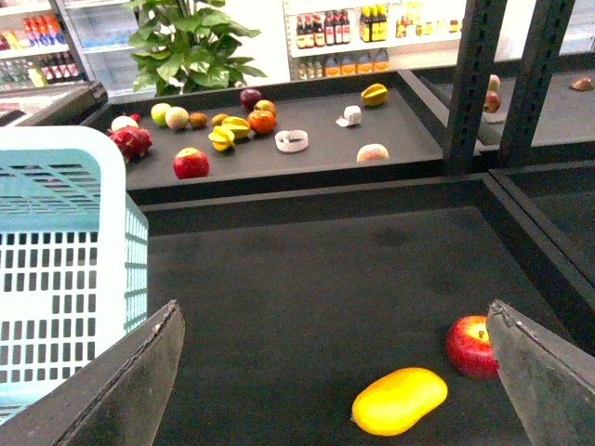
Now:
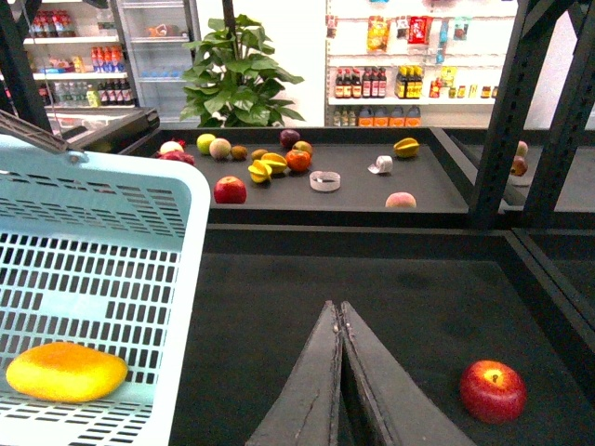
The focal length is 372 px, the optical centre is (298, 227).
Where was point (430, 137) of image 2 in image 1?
[399, 81]
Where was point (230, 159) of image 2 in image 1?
[189, 128]
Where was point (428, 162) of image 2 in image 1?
[398, 108]
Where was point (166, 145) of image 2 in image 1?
[117, 121]
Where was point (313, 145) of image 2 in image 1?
[277, 103]
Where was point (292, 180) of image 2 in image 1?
[257, 144]
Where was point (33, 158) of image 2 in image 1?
out of view
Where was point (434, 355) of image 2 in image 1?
[418, 314]
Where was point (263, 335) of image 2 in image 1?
[239, 316]
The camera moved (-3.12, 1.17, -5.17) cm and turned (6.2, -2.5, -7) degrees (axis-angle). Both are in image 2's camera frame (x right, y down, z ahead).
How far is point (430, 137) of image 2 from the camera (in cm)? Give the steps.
In image 1: (399, 81)
Lens distortion: small
With the camera's turn undone = (399, 81) rotated by (-6.2, 2.5, 7) degrees = (427, 138)
Disparity in x = 427 - 430 = -3 px, too small to triangulate
Estimated depth ~ 142.1 cm
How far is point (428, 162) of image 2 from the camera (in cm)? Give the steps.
In image 1: (398, 108)
Lens distortion: small
With the camera's turn undone = (398, 108) rotated by (-6.2, 2.5, 7) degrees = (424, 163)
Disparity in x = 424 - 428 = -4 px, too small to triangulate
Estimated depth ~ 131.4 cm
